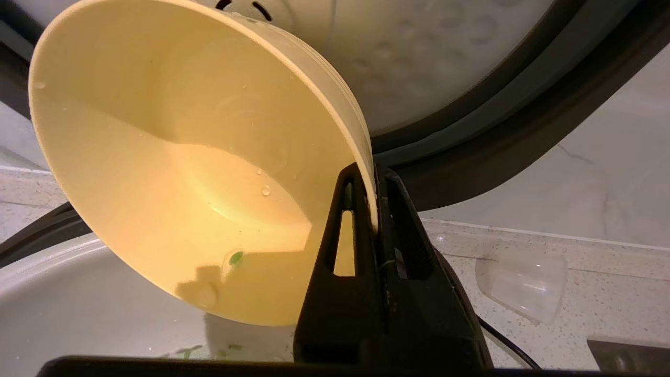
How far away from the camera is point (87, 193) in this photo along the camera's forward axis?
0.16m

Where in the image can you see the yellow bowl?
[172,173]

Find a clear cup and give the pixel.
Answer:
(521,285)
